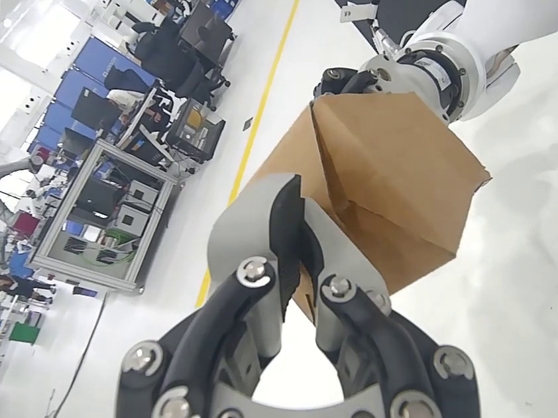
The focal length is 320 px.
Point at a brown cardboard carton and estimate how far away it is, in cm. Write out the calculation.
Pixel: (379, 162)
Edges: (305, 110), (459, 241)
Span in pixels = sqrt((459 - 305)^2 + (241 - 110)^2) = 202 px
True span: about 8.4 cm
Distance from the camera = focal length * true span / span in pixels = 320 * 8.4 / 202 = 13.3 cm
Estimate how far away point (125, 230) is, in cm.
289.2
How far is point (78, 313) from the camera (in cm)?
414.7
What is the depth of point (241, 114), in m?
3.026
